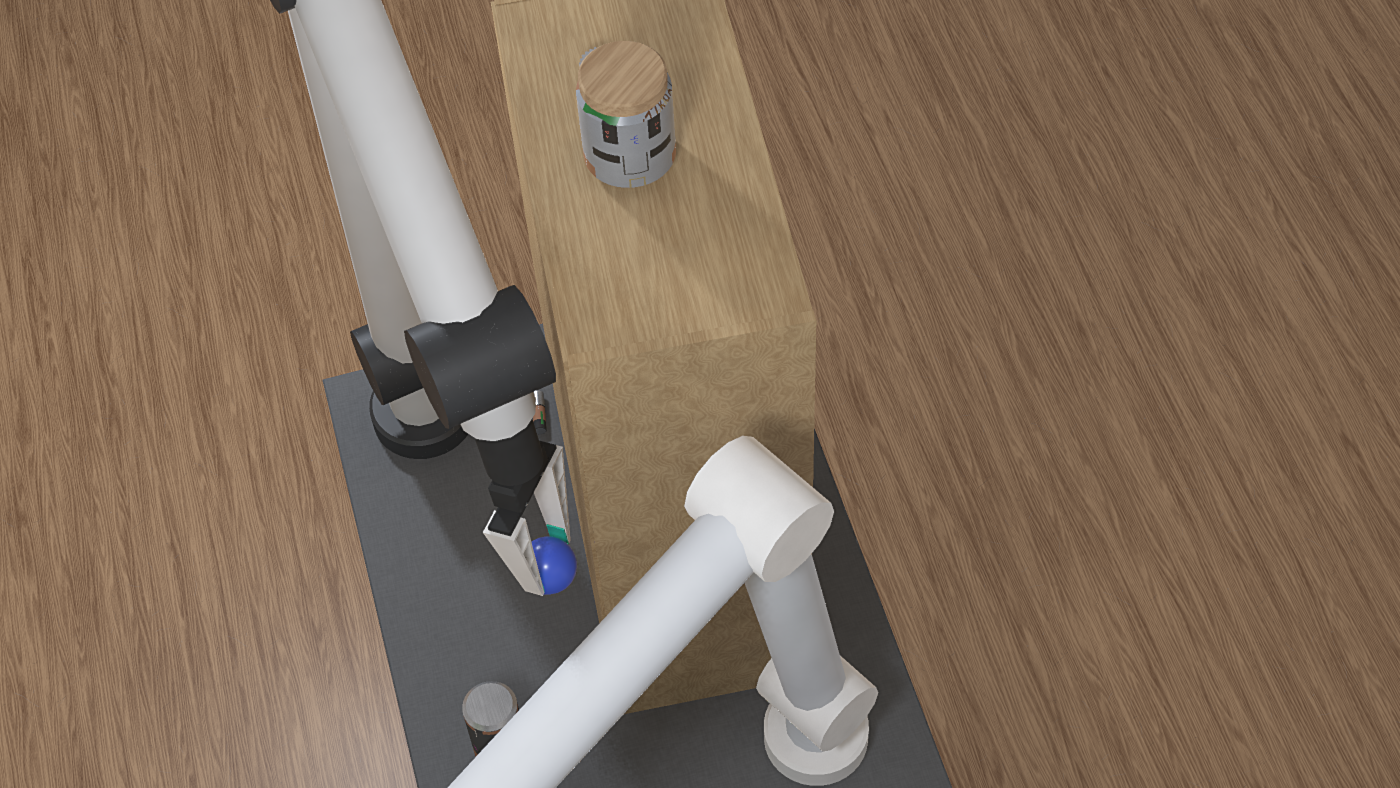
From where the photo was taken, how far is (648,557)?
6.382ft

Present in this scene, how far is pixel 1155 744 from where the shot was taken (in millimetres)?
3107

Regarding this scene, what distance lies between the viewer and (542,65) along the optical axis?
184.9 cm

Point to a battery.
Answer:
(540, 413)

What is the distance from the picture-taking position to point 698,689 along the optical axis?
2.188 meters

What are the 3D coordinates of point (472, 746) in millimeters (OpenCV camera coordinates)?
(-225, 348, 2122)

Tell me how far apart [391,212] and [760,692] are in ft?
2.130

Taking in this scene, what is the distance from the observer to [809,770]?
2.123 meters

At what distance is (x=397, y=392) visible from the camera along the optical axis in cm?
227.3

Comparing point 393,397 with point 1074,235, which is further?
point 1074,235

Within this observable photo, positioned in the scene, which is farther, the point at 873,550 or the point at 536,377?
the point at 873,550

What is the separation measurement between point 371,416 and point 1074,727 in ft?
4.150

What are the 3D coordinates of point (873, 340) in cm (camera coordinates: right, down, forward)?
(28.4, -8.8, 351.8)

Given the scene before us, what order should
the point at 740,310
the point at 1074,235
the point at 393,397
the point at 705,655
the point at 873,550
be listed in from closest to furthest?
the point at 740,310, the point at 705,655, the point at 393,397, the point at 873,550, the point at 1074,235

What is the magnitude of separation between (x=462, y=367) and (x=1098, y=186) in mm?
2196

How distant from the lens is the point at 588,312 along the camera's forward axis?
1.702 metres

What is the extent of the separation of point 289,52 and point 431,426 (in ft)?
5.730

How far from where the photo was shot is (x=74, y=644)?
10.685 ft
